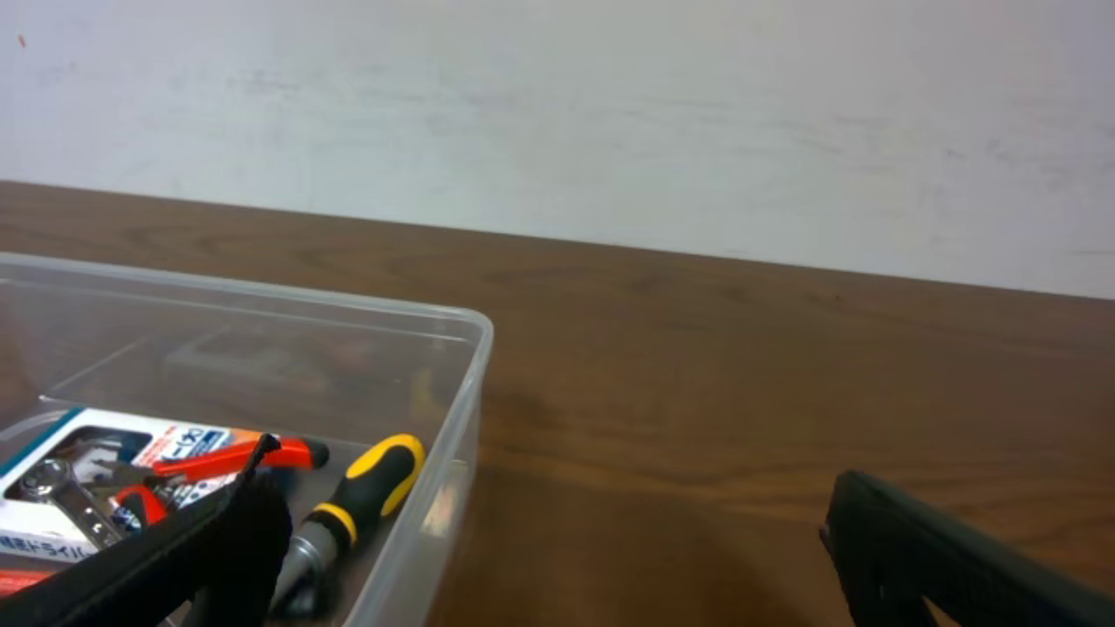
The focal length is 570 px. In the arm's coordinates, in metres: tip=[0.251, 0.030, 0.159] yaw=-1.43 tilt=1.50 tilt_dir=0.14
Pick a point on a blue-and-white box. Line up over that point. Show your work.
Blue-and-white box: at (79, 457)
Spot straight below the gripper: below the picture
Offset right in the picture ≈ -0.246 m
Offset up in the picture ≈ 0.152 m
Picture right, in the arm's axes = (cos(yaw), sin(yaw)) = (cos(-1.43), sin(-1.43)) = (0.140, -0.990)
Picture up, in the arm's axes = (-sin(yaw), cos(yaw)) = (0.990, 0.140)
Move = offset right × picture right + offset up × picture up = -0.246 × (0.140, -0.990) + 0.152 × (0.990, 0.140) = (0.116, 0.265) m
Goal = tip + move = (0.251, 0.030) + (0.116, 0.265) = (0.367, 0.295) m
Length of the move = √(0.116² + 0.265²) = 0.289 m
Lined up before the move (within 0.02 m)? 0.289 ≥ 0.02, so no
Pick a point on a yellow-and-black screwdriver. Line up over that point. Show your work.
Yellow-and-black screwdriver: at (349, 505)
Spot straight below the gripper: below the picture
Offset right in the picture ≈ -0.094 m
Offset up in the picture ≈ 0.122 m
Picture right, in the arm's axes = (cos(yaw), sin(yaw)) = (cos(-1.43), sin(-1.43)) = (0.140, -0.990)
Picture up, in the arm's axes = (-sin(yaw), cos(yaw)) = (0.990, 0.140)
Move = offset right × picture right + offset up × picture up = -0.094 × (0.140, -0.990) + 0.122 × (0.990, 0.140) = (0.108, 0.110) m
Goal = tip + move = (0.251, 0.030) + (0.108, 0.110) = (0.359, 0.140) m
Length of the move = √(0.108² + 0.110²) = 0.154 m
Lined up before the move (within 0.02 m)? 0.154 ≥ 0.02, so no
